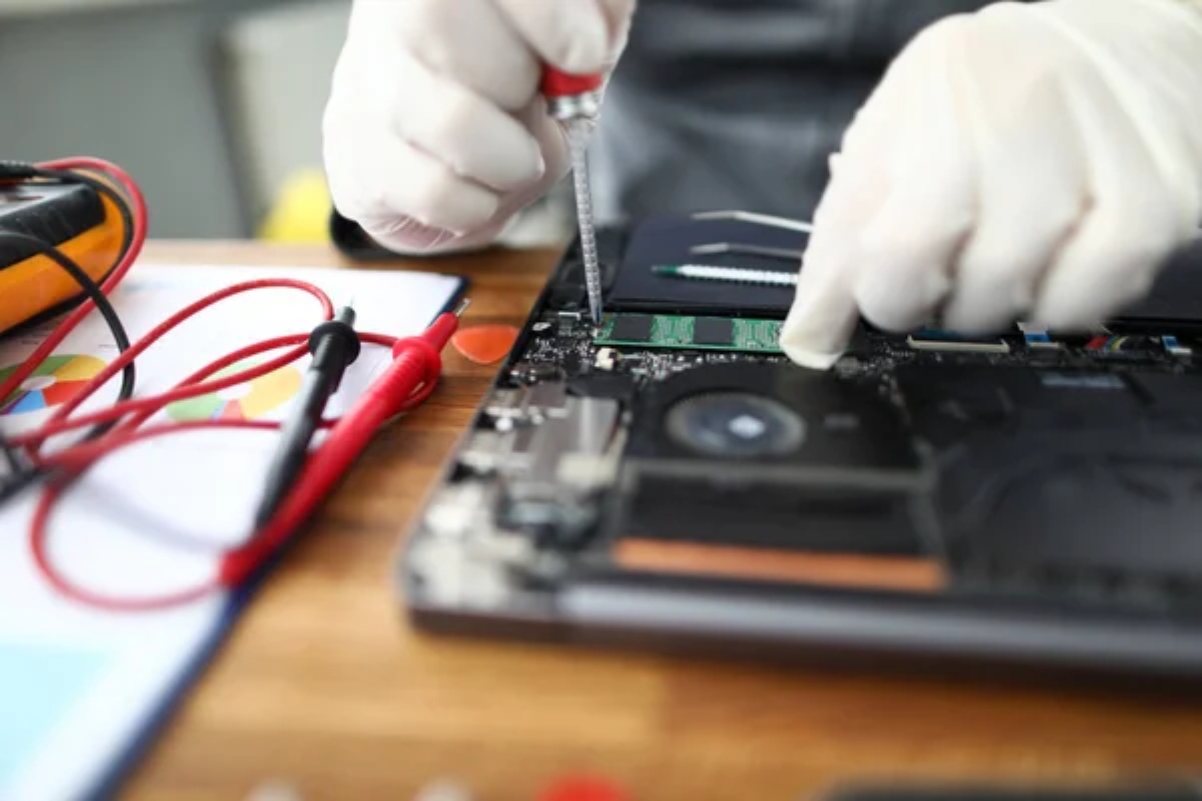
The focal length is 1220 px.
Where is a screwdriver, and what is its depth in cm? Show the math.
Pixel: (577, 121)
Edge pixels: (569, 75), (597, 325)
Size in the image = sqrt((597 - 569)^2 + (325 - 75)^2) = 252 px
True size: about 8.3 cm
Depth = focal length * true size / size in the image = 1220 * 8.3 / 252 = 40.2 cm
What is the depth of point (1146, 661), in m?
0.282
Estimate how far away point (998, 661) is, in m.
0.287
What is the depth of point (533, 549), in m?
0.307
